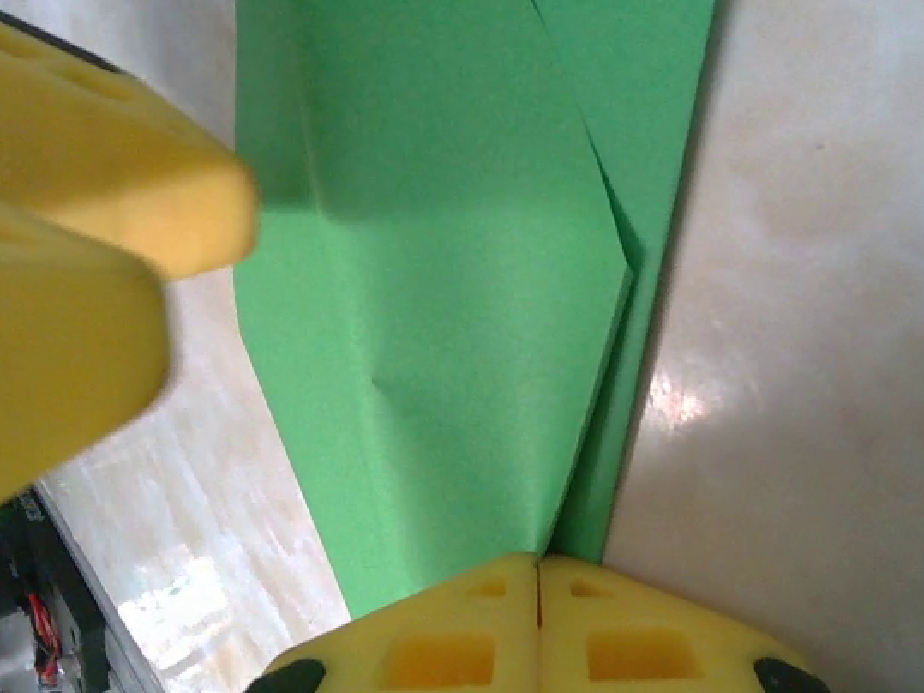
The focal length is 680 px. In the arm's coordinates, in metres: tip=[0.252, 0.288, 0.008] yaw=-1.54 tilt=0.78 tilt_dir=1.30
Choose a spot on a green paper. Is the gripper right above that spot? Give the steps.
Green paper: pixel (432, 287)
Going straight down, the gripper lands at: (542, 585)
Offset right in the picture ~ -0.016 m
Offset up in the picture ~ 0.041 m
Picture right, in the arm's axes = (cos(yaw), sin(yaw)) = (cos(-1.54), sin(-1.54)) = (0.031, -1.000)
Picture up, in the arm's axes = (-sin(yaw), cos(yaw)) = (1.000, 0.031)
Move = offset right * picture right + offset up * picture up = -0.016 * (0.031, -1.000) + 0.041 * (1.000, 0.031) = (0.041, 0.017) m
Goal = tip + move = (0.252, 0.288) + (0.041, 0.017) = (0.293, 0.305) m
Length of the move = sqrt(0.041**2 + 0.017**2) = 0.044 m
Lined up (within 0.02 m)? 0.044 >= 0.02, so no
